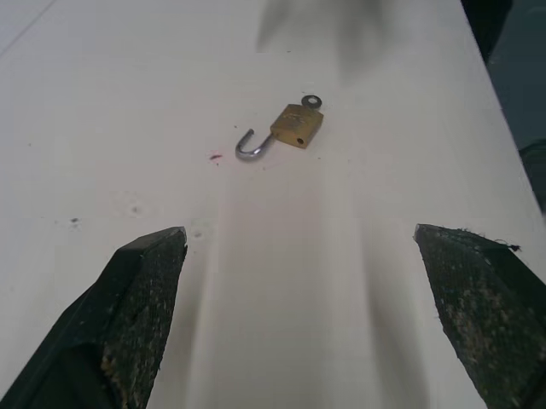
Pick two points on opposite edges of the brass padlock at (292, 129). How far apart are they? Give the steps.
True size ~ 5.3 cm
Endpoints: (244, 160), (319, 112)
Size in pixels = sqrt((319 - 244)**2 + (160 - 112)**2) = 89 px
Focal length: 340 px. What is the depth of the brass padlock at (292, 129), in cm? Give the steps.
Distance = focal length * true size / size in pixels = 340 * 5.3 / 89 = 20.2 cm
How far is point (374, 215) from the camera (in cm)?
16.8
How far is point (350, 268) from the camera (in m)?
0.154
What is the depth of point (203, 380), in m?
0.133
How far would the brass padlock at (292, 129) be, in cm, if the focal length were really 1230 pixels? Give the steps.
Distance = focal length * true size / size in pixels = 1230 * 5.3 / 89 = 73.2 cm
